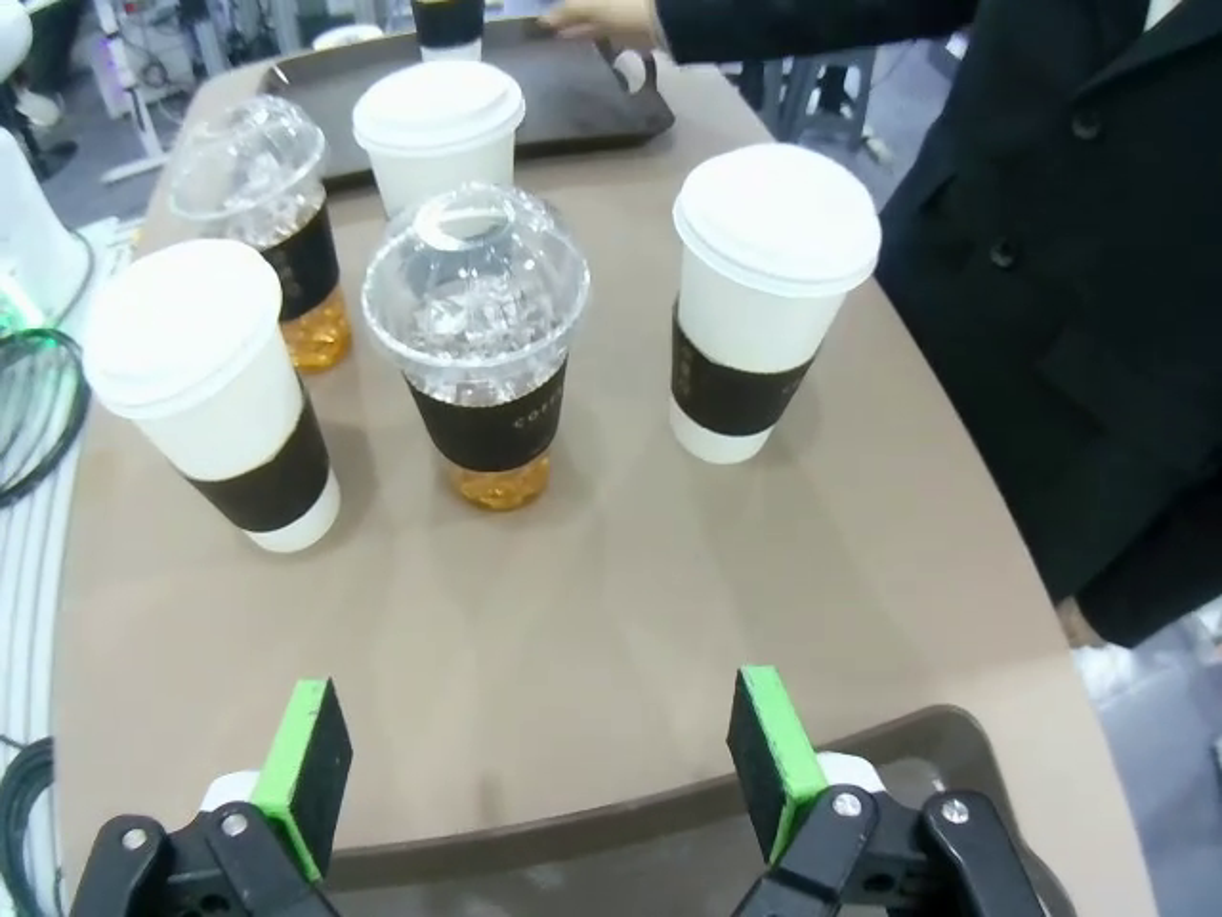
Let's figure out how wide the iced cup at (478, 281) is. The iced cup at (478, 281) is roughly 78 mm across.
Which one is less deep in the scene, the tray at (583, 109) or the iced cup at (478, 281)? Of the tray at (583, 109) and the iced cup at (478, 281), the shallower in depth is the iced cup.
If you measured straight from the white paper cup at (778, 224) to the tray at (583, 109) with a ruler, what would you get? Going straight from the white paper cup at (778, 224) to the tray at (583, 109) covers 420 mm.
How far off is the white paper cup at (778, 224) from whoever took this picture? Seen from the camera, the white paper cup at (778, 224) lies at a depth of 261 mm.
